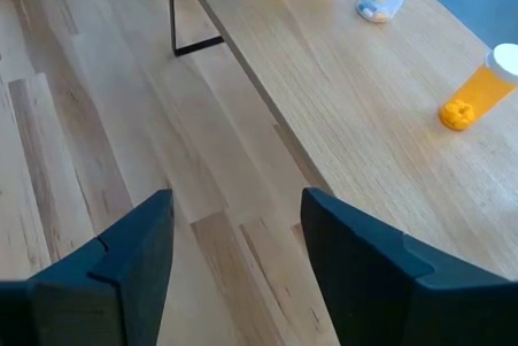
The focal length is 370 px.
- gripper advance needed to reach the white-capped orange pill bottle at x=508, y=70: 11.7 centimeters.
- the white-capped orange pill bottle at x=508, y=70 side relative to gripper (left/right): Right.
